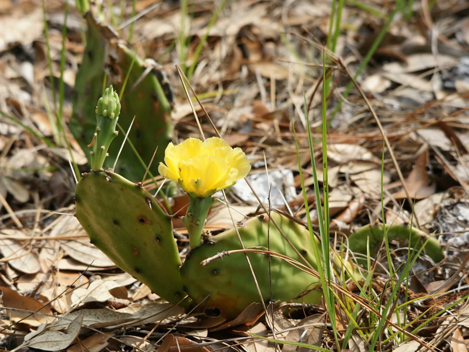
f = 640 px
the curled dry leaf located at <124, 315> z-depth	0.464 m
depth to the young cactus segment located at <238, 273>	0.437 m
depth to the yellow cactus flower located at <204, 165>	0.388 m
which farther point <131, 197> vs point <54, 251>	point <54, 251>
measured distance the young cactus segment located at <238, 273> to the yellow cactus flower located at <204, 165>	0.091 m
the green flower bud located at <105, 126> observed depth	0.411 m
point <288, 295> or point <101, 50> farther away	point <101, 50>
